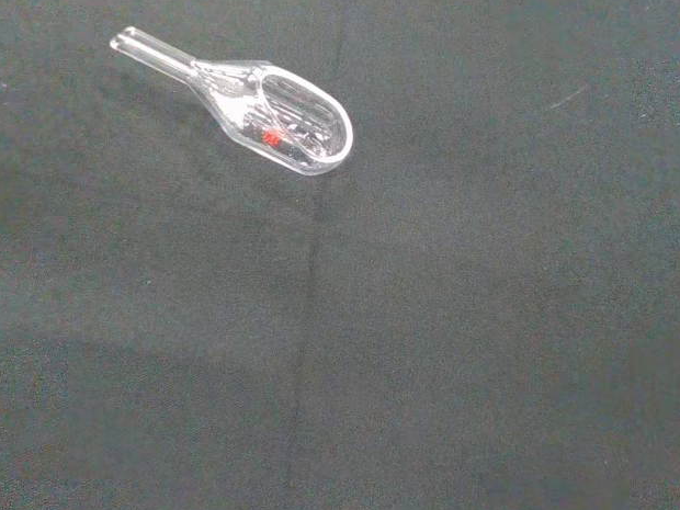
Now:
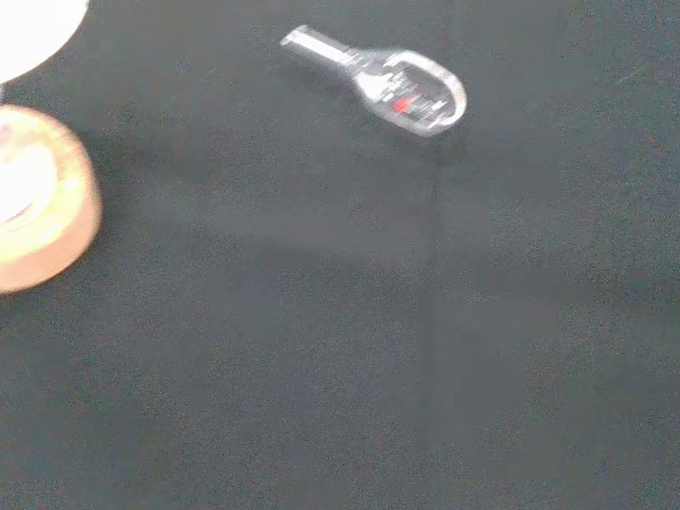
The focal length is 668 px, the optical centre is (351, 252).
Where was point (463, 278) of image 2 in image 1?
[343, 374]
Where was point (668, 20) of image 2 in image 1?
[610, 36]
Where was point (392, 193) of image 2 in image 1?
[252, 256]
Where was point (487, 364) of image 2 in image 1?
[369, 501]
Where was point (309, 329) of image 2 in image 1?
[112, 464]
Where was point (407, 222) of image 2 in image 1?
[271, 296]
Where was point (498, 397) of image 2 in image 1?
out of view
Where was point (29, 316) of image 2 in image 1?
out of view
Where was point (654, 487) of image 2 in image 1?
out of view
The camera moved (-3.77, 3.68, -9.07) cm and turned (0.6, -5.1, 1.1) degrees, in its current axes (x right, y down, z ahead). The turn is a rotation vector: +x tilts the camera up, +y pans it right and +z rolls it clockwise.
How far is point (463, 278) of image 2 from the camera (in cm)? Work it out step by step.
Match in image 1: (343, 374)
Lens distortion: small
With the camera's turn undone = (343, 374) rotated by (-0.6, 5.1, -1.1) degrees = (405, 381)
Shift in y = 381 − 278 = 103 px
Pixels from centre = 381 − 252 = 129 px
Depth = (focal length × move down − pixels from centre × move ahead) ÷ shift = (668 × 3.68 − 129 × (-9.07)) ÷ 103 = (2458.24 − (-1170.03)) ÷ 103 = 3628.27 ÷ 103 = 35.2 cm
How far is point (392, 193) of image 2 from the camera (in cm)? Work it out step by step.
Match in image 1: (252, 256)
Lens distortion: small
With the camera's turn undone = (252, 256) rotated by (-0.6, 5.1, -1.1) degrees = (312, 264)
Shift in x = 312 − 392 = -80 px
Pixels from centre = 312 − 351 = -39 px
Depth = (focal length × move right − pixels from centre × move ahead) ÷ shift = (668 × (-3.77) − (-39) × (-9.07)) ÷ (-80) = (-2518.36 − 353.73) ÷ (-80) = -2872.09 ÷ (-80) = 35.9 cm
